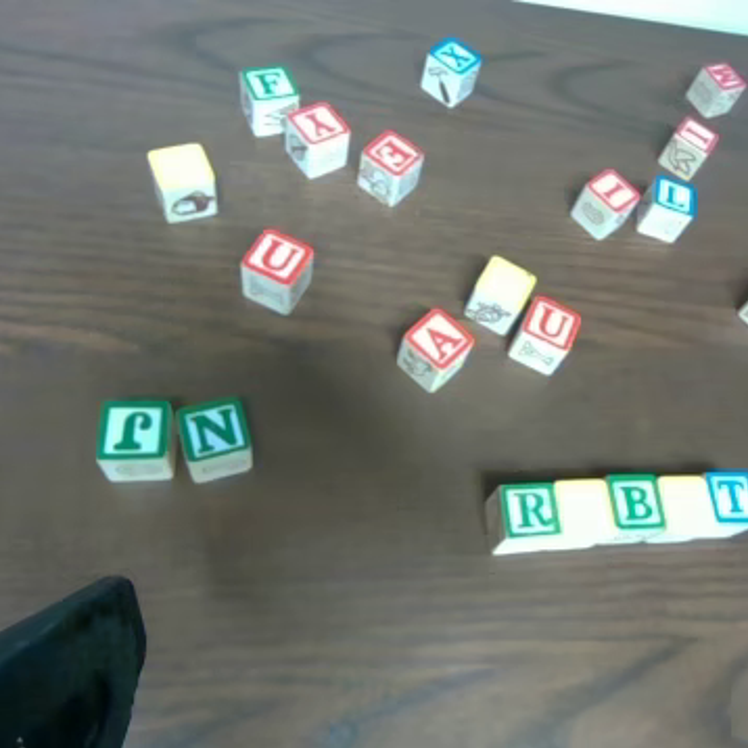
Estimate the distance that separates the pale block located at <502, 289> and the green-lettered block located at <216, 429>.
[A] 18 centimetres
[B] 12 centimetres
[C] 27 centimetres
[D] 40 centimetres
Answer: A
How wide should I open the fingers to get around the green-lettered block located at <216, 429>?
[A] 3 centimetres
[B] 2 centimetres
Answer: A
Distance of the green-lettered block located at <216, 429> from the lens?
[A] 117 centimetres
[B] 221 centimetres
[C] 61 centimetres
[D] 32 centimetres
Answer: D
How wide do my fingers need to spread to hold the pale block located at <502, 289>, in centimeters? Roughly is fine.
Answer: 3 centimetres.
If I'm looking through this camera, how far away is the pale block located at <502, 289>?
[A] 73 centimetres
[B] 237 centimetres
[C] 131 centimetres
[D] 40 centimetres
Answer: D
